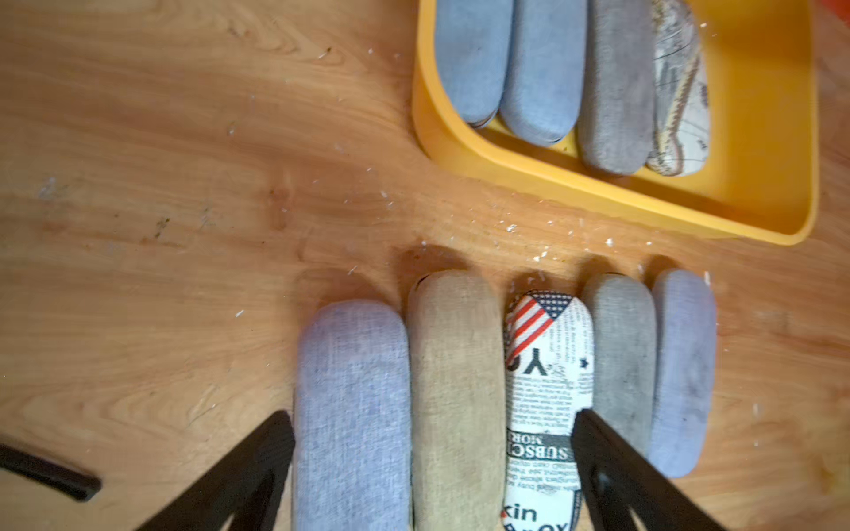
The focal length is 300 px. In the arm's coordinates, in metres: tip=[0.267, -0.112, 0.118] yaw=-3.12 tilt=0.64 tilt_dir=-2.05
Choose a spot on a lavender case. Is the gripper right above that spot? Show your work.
Lavender case: pixel (354, 414)
Spot straight below the gripper: (383, 366)
Error right in the picture ≈ -0.016 m
Error up in the picture ≈ -0.022 m
Picture right, in the arm's axes = (cos(yaw), sin(yaw)) = (cos(-3.12), sin(-3.12)) = (-1.000, -0.022)
Picture up, in the arm's axes = (-sin(yaw), cos(yaw)) = (0.022, -1.000)
Move = error right · picture right + error up · picture up = -0.016 · (-1.000, -0.022) + (-0.022) · (0.022, -1.000) = (0.016, 0.022) m
Goal = tip + move = (0.267, -0.112) + (0.016, 0.022) = (0.283, -0.090) m
Distance to move = √(0.016² + 0.022²) = 0.027 m
Lined up (within 0.02 m)? 0.027 ≥ 0.02, so no
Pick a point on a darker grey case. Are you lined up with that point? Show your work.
Darker grey case: pixel (621, 358)
Spot straight below the gripper: (383, 366)
Error right in the picture ≈ 0.174 m
Error up in the picture ≈ -0.009 m, ignoring height (the point only appears above the landing spot because of the viewpoint)
Picture right, in the arm's axes = (cos(yaw), sin(yaw)) = (cos(-3.12), sin(-3.12)) = (-1.000, -0.022)
Picture up, in the arm's axes = (-sin(yaw), cos(yaw)) = (0.022, -1.000)
Move = error right · picture right + error up · picture up = 0.174 · (-1.000, -0.022) + (-0.009) · (0.022, -1.000) = (-0.174, 0.005) m
Goal = tip + move = (0.267, -0.112) + (-0.174, 0.005) = (0.093, -0.107) m
Distance to move = √((-0.174)² + 0.005²) = 0.174 m
Lined up (within 0.02 m)? 0.174 ≥ 0.02, so no
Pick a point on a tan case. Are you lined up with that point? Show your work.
Tan case: pixel (454, 390)
Spot straight below the gripper: (383, 366)
Error right in the picture ≈ 0.041 m
Error up in the picture ≈ -0.016 m
Picture right, in the arm's axes = (cos(yaw), sin(yaw)) = (cos(-3.12), sin(-3.12)) = (-1.000, -0.022)
Picture up, in the arm's axes = (-sin(yaw), cos(yaw)) = (0.022, -1.000)
Move = error right · picture right + error up · picture up = 0.041 · (-1.000, -0.022) + (-0.016) · (0.022, -1.000) = (-0.041, 0.015) m
Goal = tip + move = (0.267, -0.112) + (-0.041, 0.015) = (0.226, -0.097) m
Distance to move = √((-0.041)² + 0.015²) = 0.044 m
Lined up (within 0.02 m)? 0.044 ≥ 0.02, so no
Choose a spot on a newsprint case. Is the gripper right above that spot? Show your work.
Newsprint case: pixel (546, 382)
Spot straight below the gripper: (383, 366)
Error right in the picture ≈ 0.109 m
Error up in the picture ≈ -0.018 m
Picture right, in the arm's axes = (cos(yaw), sin(yaw)) = (cos(-3.12), sin(-3.12)) = (-1.000, -0.022)
Picture up, in the arm's axes = (-sin(yaw), cos(yaw)) = (0.022, -1.000)
Move = error right · picture right + error up · picture up = 0.109 · (-1.000, -0.022) + (-0.018) · (0.022, -1.000) = (-0.109, 0.016) m
Goal = tip + move = (0.267, -0.112) + (-0.109, 0.016) = (0.158, -0.096) m
Distance to move = √((-0.109)² + 0.016²) = 0.110 m
Lined up (within 0.02 m)? 0.110 ≥ 0.02, so no
